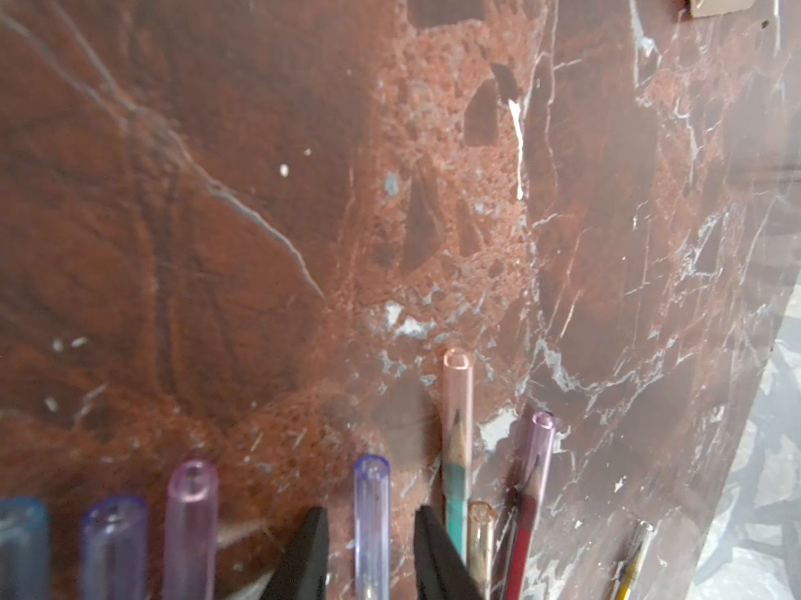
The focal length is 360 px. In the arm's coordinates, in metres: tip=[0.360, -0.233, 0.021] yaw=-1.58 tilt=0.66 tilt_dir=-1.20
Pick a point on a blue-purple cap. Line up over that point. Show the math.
Blue-purple cap: at (371, 488)
Spot straight below the gripper: (354, 508)
Offset right in the picture ≈ 0.004 m
Offset up in the picture ≈ 0.005 m
Picture right, in the arm's axes = (cos(yaw), sin(yaw)) = (cos(-1.58), sin(-1.58)) = (-0.009, -1.000)
Picture up, in the arm's axes = (-sin(yaw), cos(yaw)) = (1.000, -0.009)
Move = offset right * picture right + offset up * picture up = 0.004 * (-0.009, -1.000) + 0.005 * (1.000, -0.009) = (0.005, -0.004) m
New position = tip + move = (0.360, -0.233) + (0.005, -0.004) = (0.365, -0.237) m
Length of the move = sqrt(0.005^2 + (-0.004)^2) = 0.006 m
Lined up already (within 0.02 m)? 0.006 < 0.02, so yes
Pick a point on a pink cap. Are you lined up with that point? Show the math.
Pink cap: at (457, 388)
Spot straight below the gripper: (354, 508)
Offset right in the picture ≈ 0.036 m
Offset up in the picture ≈ 0.025 m
Picture right, in the arm's axes = (cos(yaw), sin(yaw)) = (cos(-1.58), sin(-1.58)) = (-0.009, -1.000)
Picture up, in the arm's axes = (-sin(yaw), cos(yaw)) = (1.000, -0.009)
Move = offset right * picture right + offset up * picture up = 0.036 * (-0.009, -1.000) + 0.025 * (1.000, -0.009) = (0.025, -0.036) m
New position = tip + move = (0.360, -0.233) + (0.025, -0.036) = (0.385, -0.269) m
Length of the move = sqrt(0.025^2 + (-0.036)^2) = 0.044 m
Lined up (within 0.02 m)? 0.044 >= 0.02, so no
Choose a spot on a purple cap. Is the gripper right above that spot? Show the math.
Purple cap: at (541, 451)
Spot straight below the gripper: (354, 508)
Offset right in the picture ≈ 0.084 m
Offset up in the picture ≈ -0.011 m (measured in the arm's xy plane; from this camera angle, the point appears above the landing spot)
Picture right, in the arm's axes = (cos(yaw), sin(yaw)) = (cos(-1.58), sin(-1.58)) = (-0.009, -1.000)
Picture up, in the arm's axes = (-sin(yaw), cos(yaw)) = (1.000, -0.009)
Move = offset right * picture right + offset up * picture up = 0.084 * (-0.009, -1.000) + (-0.011) * (1.000, -0.009) = (-0.012, -0.084) m
New position = tip + move = (0.360, -0.233) + (-0.012, -0.084) = (0.348, -0.317) m
Length of the move = sqrt((-0.012)^2 + (-0.084)^2) = 0.085 m
Lined up (within 0.02 m)? 0.085 >= 0.02, so no
